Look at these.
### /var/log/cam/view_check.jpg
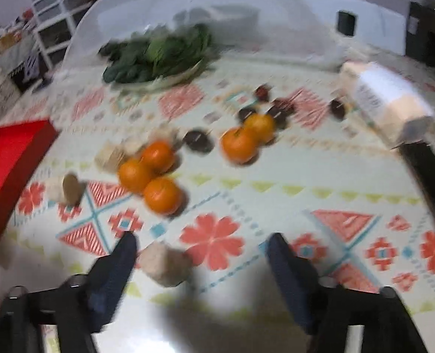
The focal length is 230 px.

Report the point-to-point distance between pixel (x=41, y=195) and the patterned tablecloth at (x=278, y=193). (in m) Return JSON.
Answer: {"result_m": 0.284}
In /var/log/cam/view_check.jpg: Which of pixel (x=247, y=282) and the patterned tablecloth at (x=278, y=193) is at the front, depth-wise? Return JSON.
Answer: {"result": "pixel (x=247, y=282)"}
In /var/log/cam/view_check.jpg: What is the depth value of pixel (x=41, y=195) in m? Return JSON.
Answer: {"result_m": 0.230}
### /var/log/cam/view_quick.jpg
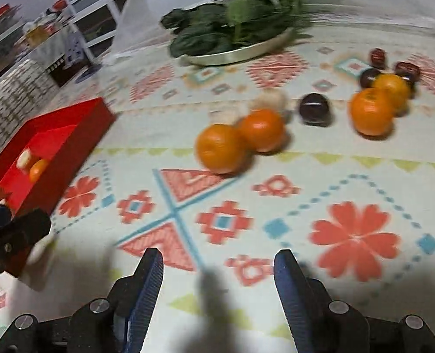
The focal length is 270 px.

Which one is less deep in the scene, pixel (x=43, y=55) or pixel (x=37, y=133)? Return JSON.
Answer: {"result": "pixel (x=37, y=133)"}
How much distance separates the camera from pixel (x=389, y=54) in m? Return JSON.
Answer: {"result_m": 0.251}
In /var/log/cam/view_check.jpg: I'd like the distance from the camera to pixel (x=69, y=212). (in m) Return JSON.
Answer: {"result_m": 0.213}
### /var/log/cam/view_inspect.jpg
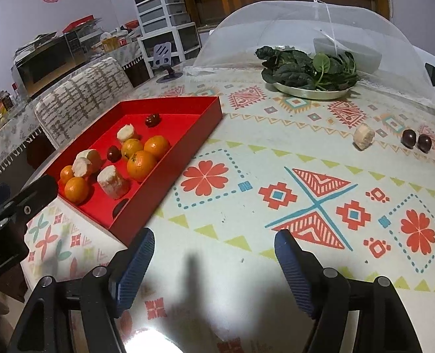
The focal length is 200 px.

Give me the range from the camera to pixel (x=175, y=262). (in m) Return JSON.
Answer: {"result_m": 0.157}
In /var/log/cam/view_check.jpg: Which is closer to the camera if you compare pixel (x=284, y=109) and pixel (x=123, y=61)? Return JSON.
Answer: {"result": "pixel (x=284, y=109)"}
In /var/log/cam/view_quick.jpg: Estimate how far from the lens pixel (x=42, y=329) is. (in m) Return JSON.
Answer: {"result_m": 0.060}
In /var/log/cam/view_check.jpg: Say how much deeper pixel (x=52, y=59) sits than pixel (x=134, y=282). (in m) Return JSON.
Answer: {"result_m": 1.028}
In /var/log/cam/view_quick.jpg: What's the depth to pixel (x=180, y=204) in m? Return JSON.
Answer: {"result_m": 0.196}
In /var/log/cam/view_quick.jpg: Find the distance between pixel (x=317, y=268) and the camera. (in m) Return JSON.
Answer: {"result_m": 0.134}
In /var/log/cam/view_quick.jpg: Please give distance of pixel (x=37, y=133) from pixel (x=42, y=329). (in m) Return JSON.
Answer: {"result_m": 0.469}
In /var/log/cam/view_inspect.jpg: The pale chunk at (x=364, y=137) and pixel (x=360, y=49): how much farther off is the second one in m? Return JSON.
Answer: {"result_m": 0.152}
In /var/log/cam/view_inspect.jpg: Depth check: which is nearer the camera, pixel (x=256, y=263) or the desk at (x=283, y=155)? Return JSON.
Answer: {"result": "pixel (x=256, y=263)"}
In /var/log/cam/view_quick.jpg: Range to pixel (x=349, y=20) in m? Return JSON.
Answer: {"result_m": 0.320}
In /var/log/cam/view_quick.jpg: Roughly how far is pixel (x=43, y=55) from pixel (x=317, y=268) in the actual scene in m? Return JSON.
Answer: {"result_m": 1.688}
